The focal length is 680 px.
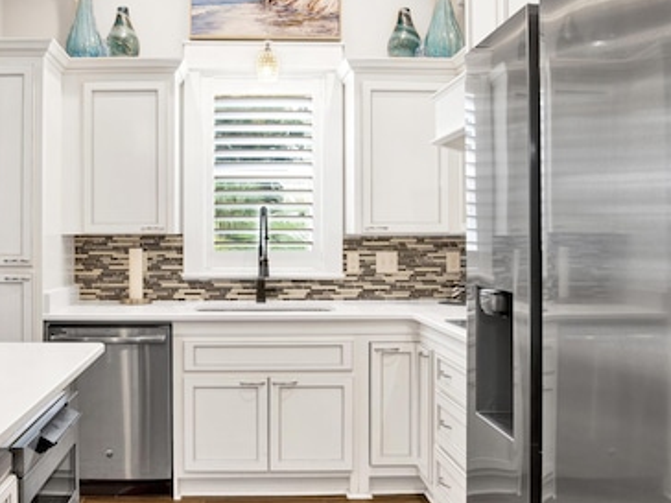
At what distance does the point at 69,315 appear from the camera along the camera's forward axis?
10.8 ft

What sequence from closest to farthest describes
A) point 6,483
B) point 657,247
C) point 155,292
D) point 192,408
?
point 657,247 < point 6,483 < point 192,408 < point 155,292

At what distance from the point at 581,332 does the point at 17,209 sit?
2.95 metres

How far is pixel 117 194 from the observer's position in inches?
145

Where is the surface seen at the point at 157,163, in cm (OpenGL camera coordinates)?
(-99, 49, -371)

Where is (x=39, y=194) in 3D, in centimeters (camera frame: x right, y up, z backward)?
(-148, 29, -326)

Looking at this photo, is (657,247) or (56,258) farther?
(56,258)

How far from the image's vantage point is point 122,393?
3315 millimetres

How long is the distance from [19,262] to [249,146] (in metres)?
1.48

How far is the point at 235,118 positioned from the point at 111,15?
0.97 metres

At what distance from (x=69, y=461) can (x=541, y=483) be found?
4.27 feet

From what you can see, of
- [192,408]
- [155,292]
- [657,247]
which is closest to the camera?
[657,247]

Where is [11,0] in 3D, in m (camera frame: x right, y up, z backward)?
(-1.93, 1.50, -3.84)

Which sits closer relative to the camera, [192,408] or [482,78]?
[482,78]

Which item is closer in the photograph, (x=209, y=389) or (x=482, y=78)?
(x=482, y=78)

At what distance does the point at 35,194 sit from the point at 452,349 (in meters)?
2.12

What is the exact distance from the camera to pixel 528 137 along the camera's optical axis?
1.27 meters

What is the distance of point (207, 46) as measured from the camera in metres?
3.95

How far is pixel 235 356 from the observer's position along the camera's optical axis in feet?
11.1

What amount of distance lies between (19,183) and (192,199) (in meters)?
1.02

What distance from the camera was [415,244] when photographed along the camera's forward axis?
4.18m

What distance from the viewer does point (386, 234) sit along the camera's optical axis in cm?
392

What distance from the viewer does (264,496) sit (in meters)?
3.44
